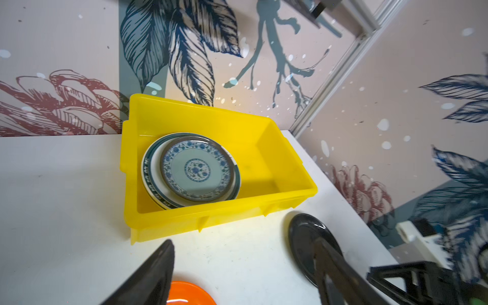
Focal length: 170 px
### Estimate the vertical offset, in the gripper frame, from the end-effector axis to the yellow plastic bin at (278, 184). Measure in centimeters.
The up/down move of the end effector in its own frame that lines it up with the yellow plastic bin at (278, 184) is 20.8 cm down.

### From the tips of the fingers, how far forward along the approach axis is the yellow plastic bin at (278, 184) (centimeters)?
Along the gripper's pointing direction, the yellow plastic bin at (278, 184) lies ahead of the fingertips by 31.9 cm.

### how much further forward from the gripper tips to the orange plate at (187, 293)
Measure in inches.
The approach-axis offset between the TCP and the orange plate at (187, 293) is 2.5 in.

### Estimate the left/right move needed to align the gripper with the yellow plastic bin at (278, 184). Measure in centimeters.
The sideways correction needed to align the end effector with the yellow plastic bin at (278, 184) is 9.9 cm right.

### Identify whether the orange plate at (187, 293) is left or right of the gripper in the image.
The orange plate at (187, 293) is positioned to the gripper's left.

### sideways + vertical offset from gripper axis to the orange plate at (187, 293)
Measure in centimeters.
To line the gripper up with the orange plate at (187, 293) in its own frame, it should move 7.6 cm left and 18.3 cm down.

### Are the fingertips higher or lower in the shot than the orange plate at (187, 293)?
The fingertips are higher in the shot.

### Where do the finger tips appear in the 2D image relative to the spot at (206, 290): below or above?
The finger tips appear above the spot at (206, 290) in the 2D image.

